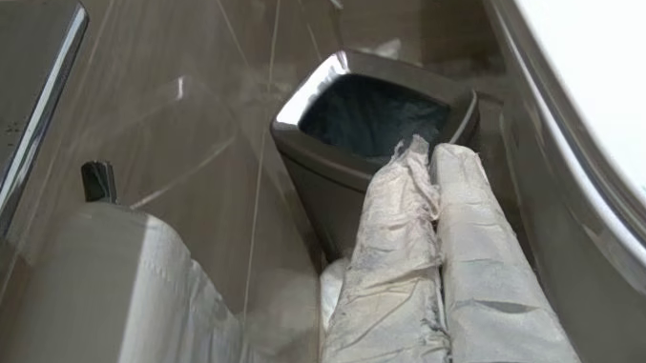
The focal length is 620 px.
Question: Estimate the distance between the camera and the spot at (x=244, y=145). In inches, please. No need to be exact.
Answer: around 27 inches

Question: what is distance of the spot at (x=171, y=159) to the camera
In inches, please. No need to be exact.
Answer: around 20 inches

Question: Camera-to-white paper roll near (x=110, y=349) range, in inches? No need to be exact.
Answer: around 10 inches

